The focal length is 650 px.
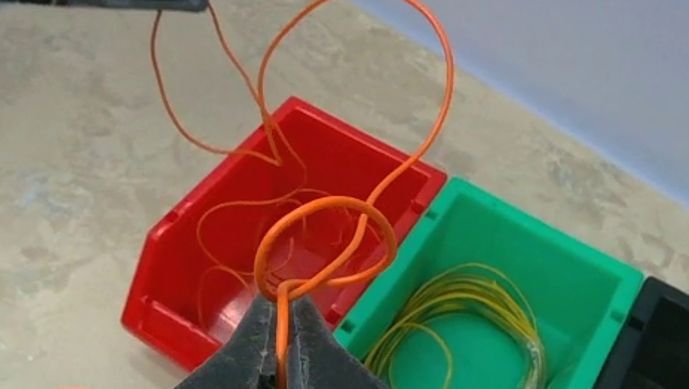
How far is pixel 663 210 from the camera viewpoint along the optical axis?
49.9 centimetres

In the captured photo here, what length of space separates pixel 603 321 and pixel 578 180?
7.40 inches

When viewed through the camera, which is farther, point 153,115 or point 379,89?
point 379,89

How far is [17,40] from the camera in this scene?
0.58 m

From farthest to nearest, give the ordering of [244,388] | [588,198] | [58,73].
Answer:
[58,73] > [588,198] > [244,388]

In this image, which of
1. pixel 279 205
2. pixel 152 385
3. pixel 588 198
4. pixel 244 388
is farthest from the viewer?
pixel 588 198

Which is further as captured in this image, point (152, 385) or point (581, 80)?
point (581, 80)

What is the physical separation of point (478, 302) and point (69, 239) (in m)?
0.29

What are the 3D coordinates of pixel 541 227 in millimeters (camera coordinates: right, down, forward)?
(112, 20, 381)

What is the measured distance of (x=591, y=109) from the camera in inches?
20.87

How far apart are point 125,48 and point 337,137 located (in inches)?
10.46

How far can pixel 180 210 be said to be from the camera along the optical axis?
1.220 ft

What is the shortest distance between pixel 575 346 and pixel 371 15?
0.37 meters

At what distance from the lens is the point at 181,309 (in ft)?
1.32

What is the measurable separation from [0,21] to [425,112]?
405mm

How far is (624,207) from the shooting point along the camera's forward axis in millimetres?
498

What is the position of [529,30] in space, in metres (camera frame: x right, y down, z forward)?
(0.144, -0.129, 0.531)

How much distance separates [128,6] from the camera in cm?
25.1

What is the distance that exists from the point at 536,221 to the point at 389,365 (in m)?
0.12

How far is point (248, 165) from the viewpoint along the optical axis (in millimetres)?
409

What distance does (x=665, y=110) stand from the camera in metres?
0.49

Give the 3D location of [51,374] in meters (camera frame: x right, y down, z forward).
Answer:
(-0.185, 0.113, 0.385)
